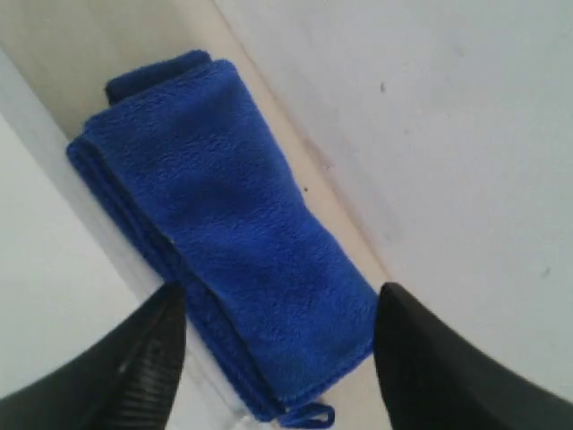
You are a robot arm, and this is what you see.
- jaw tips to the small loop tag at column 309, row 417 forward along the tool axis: 6.1 centimeters
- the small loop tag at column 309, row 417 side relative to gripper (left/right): right
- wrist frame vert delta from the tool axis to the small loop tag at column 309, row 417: down by 10.1 centimeters
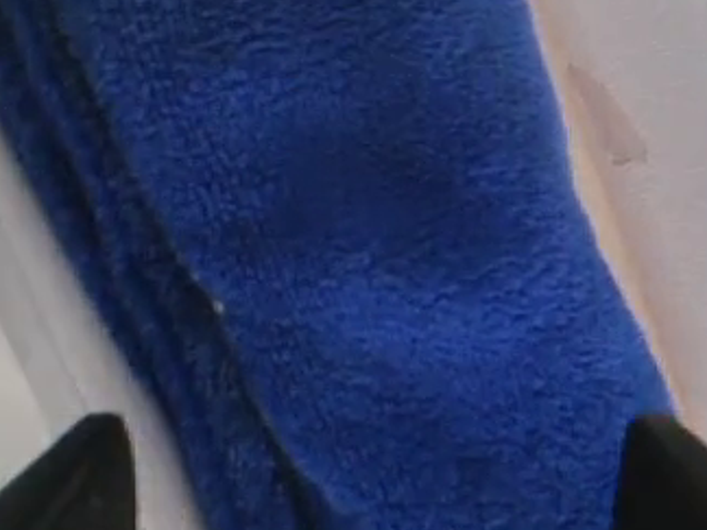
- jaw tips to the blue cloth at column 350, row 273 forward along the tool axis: 1.8 centimeters
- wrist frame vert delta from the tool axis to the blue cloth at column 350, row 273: up by 1.8 centimeters
